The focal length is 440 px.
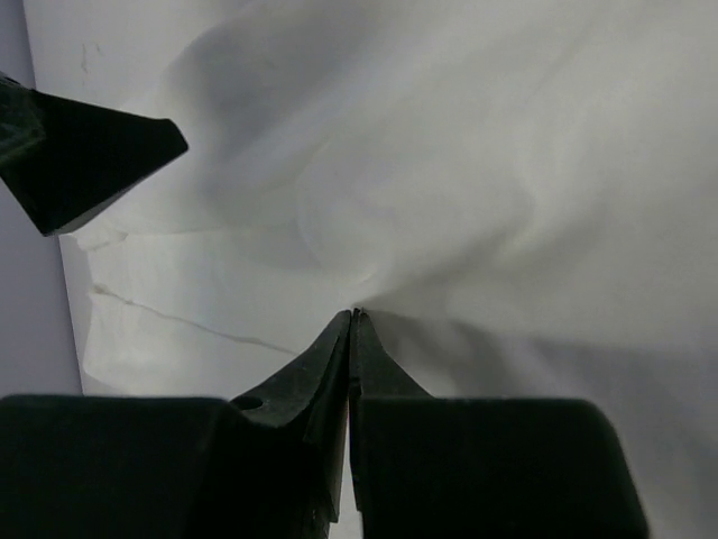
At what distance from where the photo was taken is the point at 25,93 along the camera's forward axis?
3.86 inches

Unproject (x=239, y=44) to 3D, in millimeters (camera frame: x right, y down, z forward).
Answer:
(-62, -107, 211)

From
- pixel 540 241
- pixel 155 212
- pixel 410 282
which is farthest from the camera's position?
pixel 155 212

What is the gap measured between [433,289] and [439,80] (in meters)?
0.064

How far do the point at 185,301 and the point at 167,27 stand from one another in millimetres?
174

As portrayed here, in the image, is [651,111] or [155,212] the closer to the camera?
[651,111]

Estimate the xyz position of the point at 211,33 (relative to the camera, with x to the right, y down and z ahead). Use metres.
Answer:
(-0.082, -0.123, 0.229)

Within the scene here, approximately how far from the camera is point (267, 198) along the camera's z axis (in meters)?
0.210

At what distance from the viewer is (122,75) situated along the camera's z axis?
0.338 meters

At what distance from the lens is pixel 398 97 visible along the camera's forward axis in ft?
0.467

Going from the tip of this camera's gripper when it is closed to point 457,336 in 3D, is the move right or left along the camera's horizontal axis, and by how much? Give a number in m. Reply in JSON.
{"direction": "right", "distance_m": 0.033}

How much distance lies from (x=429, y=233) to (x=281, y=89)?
10.0cm

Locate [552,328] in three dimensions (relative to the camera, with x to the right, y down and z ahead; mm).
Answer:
(49, 16, 117)

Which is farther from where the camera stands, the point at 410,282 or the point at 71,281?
the point at 71,281

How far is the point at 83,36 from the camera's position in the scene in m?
0.401

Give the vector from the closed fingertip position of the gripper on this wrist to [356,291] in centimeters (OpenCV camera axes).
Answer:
(0.1, -0.9, 2.3)

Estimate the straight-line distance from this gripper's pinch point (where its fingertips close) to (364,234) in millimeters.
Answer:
35

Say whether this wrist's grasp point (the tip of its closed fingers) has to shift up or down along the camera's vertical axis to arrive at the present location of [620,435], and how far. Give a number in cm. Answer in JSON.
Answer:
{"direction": "down", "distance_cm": 2.3}

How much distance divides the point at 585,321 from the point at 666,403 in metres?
0.025

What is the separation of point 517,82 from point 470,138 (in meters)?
0.019

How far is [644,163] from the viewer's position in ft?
0.313

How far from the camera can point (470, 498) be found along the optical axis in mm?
29

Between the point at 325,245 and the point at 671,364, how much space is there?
0.407 feet

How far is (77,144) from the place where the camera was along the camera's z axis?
0.180m

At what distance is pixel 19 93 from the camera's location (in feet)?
0.317

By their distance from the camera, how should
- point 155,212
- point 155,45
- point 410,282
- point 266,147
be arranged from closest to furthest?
point 410,282 → point 266,147 → point 155,45 → point 155,212
